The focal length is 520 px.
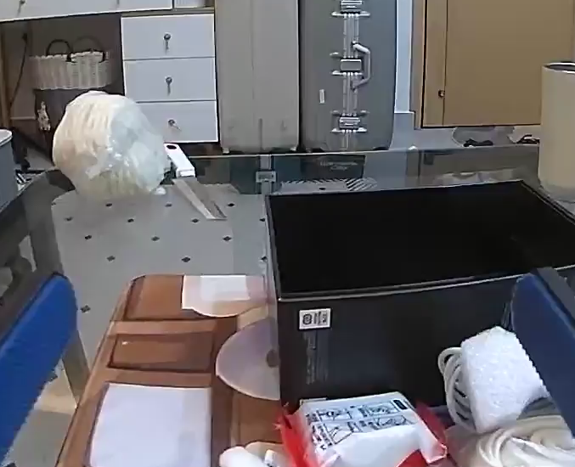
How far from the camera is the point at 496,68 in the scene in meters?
2.26

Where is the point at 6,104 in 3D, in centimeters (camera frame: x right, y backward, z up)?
(-118.7, -191.8, 48.9)

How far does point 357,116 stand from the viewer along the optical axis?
1.81 metres

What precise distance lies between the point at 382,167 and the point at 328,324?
41.4cm

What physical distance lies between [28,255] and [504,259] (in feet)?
1.22

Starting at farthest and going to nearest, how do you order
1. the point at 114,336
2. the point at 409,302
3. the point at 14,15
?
the point at 14,15, the point at 114,336, the point at 409,302

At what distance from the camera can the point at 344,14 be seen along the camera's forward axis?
64.94 inches

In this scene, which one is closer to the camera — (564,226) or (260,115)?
(564,226)

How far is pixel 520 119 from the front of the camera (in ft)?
7.82

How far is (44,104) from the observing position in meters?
1.86

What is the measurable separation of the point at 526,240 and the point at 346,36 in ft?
5.00

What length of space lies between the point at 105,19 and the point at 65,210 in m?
1.59

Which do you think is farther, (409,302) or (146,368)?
(146,368)

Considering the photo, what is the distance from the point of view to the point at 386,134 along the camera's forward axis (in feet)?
6.13

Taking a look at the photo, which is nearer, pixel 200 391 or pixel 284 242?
pixel 200 391

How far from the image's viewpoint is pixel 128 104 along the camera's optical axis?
1.624 ft

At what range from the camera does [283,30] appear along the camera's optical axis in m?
1.69

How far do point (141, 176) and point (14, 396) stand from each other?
42.5 cm

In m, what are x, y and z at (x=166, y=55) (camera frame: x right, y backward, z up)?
(-0.430, -1.717, 0.610)

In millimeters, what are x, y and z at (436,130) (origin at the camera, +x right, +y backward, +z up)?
(694, -2330, 465)

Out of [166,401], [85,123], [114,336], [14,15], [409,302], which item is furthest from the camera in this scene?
[14,15]

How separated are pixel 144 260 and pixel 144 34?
151.6cm

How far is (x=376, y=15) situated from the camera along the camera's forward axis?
1659 mm
